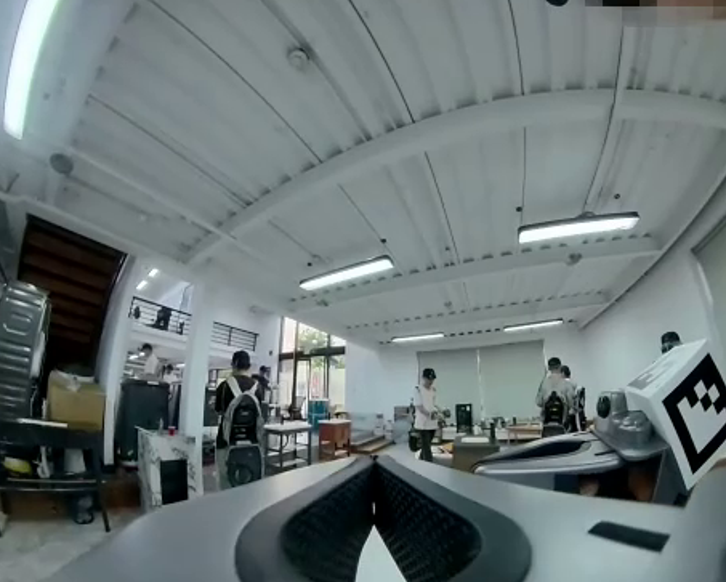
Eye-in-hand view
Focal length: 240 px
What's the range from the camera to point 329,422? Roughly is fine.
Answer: Approximately 14 feet.
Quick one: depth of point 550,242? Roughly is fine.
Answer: Approximately 8 feet.
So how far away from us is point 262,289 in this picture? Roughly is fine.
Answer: Approximately 12 feet.
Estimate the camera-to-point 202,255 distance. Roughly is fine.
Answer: Approximately 8 feet.
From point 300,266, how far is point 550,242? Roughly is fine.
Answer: Approximately 10 feet.
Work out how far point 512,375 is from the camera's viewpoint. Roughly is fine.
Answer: Approximately 15 feet.
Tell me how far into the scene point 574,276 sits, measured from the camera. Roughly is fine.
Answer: Approximately 10 feet.
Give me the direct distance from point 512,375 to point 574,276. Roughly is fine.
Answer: Approximately 8 feet.
